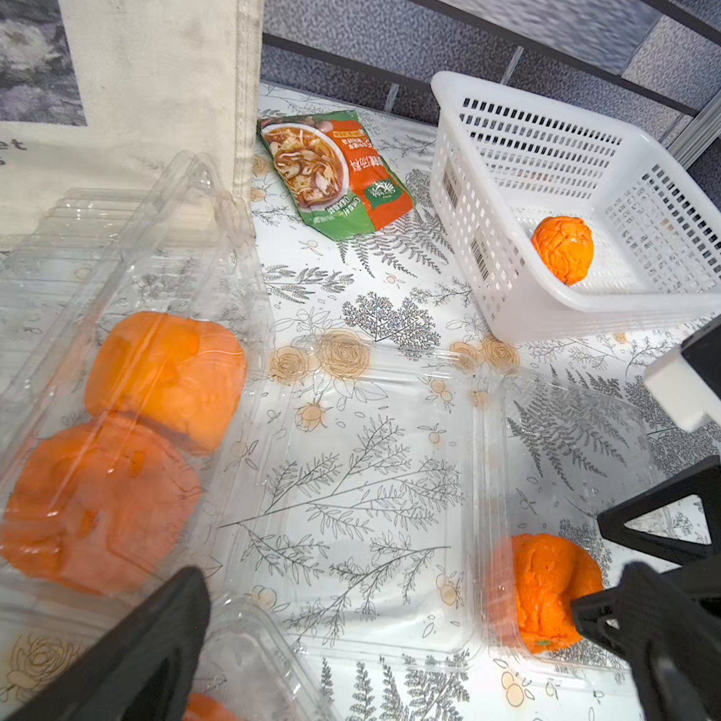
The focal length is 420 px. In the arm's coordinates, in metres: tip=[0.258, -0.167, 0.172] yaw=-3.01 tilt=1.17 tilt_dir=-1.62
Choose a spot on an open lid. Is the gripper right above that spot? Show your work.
Open lid: at (360, 490)
Where the gripper would land: (287, 644)
Error right in the image ≈ 0.032 m
Error up in the image ≈ 0.076 m
Image right, in the arm's axes = (cos(yaw), sin(yaw)) = (cos(-3.01), sin(-3.01)) = (-0.991, -0.131)
Image up, in the arm's axes = (-sin(yaw), cos(yaw)) = (0.131, -0.991)
Move = error right × image right + error up × image up = 0.032 × (-0.991, -0.131) + 0.076 × (0.131, -0.991) = (-0.022, -0.080) m
New position = tip + move = (0.258, -0.167) + (-0.022, -0.080) = (0.236, -0.247) m
Distance to move = √((-0.022)² + (-0.080)²) = 0.083 m
Lined up (within 0.02 m)? 0.083 ≥ 0.02, so no
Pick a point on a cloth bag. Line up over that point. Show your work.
Cloth bag: at (157, 82)
Where the gripper would land: (287, 644)
Error right in the image ≈ -0.130 m
Error up in the image ≈ 0.236 m
Image right, in the arm's axes = (cos(yaw), sin(yaw)) = (cos(-3.01), sin(-3.01)) = (-0.991, -0.131)
Image up, in the arm's axes = (-sin(yaw), cos(yaw)) = (0.131, -0.991)
Move = error right × image right + error up × image up = -0.130 × (-0.991, -0.131) + 0.236 × (0.131, -0.991) = (0.160, -0.217) m
New position = tip + move = (0.258, -0.167) + (0.160, -0.217) = (0.418, -0.384) m
Distance to move = √(0.160² + (-0.217)²) = 0.270 m
Lined up before moving (within 0.02 m)? 0.270 ≥ 0.02, so no
